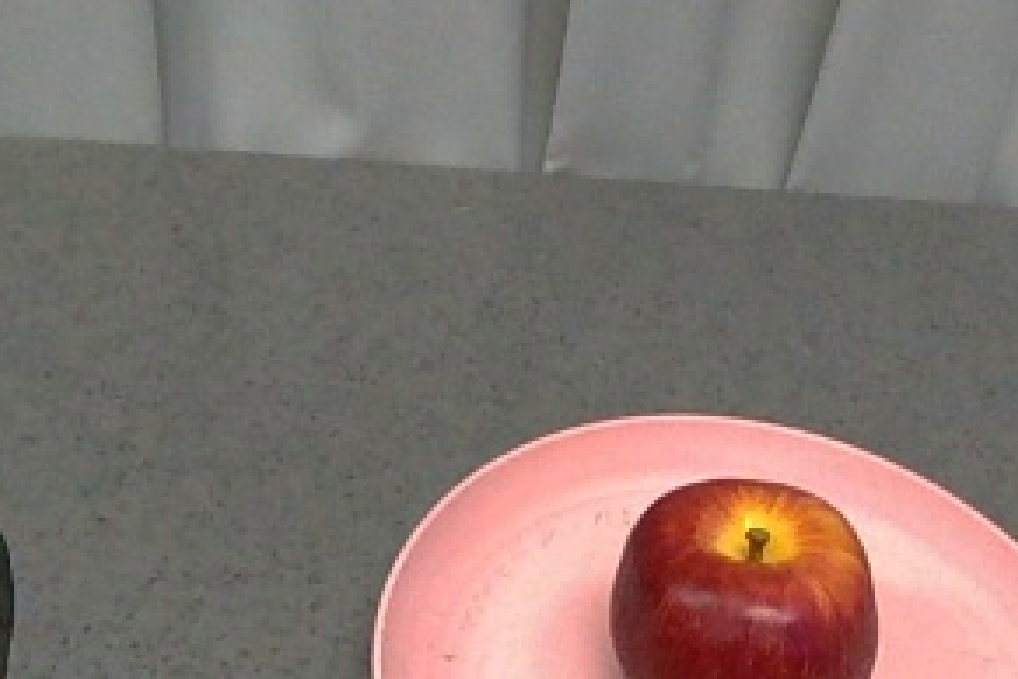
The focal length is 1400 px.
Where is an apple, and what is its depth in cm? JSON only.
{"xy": [743, 614], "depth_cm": 38.1}
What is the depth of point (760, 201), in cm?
72.0
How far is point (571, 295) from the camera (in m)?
0.639
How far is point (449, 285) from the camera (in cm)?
64.3
